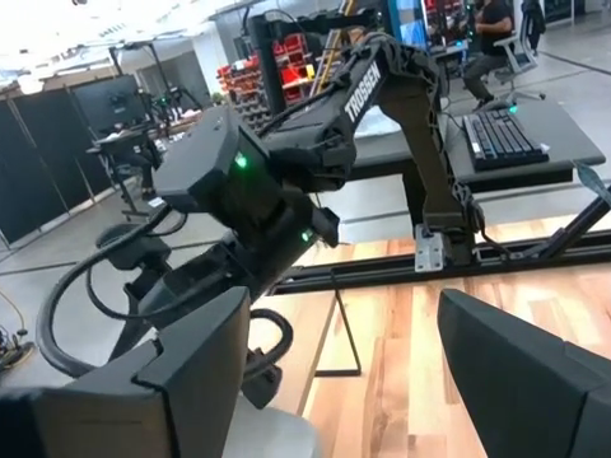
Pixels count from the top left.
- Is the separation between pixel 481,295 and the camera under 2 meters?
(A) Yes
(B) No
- A
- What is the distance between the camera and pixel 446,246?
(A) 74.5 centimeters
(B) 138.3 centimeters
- A
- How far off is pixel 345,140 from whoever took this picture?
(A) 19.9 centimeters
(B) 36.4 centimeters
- B
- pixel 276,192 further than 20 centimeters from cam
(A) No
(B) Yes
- B
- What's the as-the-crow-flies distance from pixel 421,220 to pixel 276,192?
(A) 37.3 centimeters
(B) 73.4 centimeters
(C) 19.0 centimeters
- B
